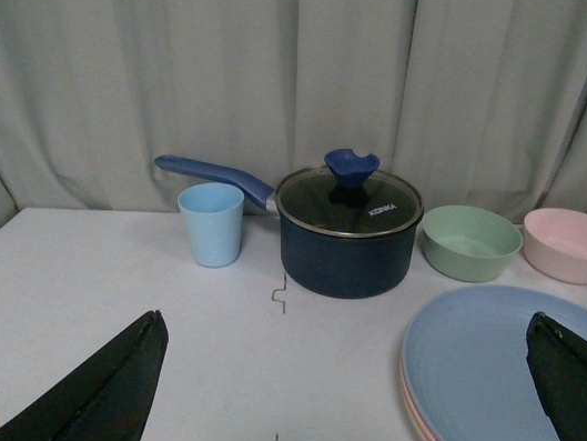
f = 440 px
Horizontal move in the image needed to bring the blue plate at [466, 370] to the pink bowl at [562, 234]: right.
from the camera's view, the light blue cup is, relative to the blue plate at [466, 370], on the left.
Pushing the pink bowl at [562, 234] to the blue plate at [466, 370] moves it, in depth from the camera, closer
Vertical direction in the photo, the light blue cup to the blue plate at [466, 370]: down.
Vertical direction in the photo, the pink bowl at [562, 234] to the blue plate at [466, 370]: down.
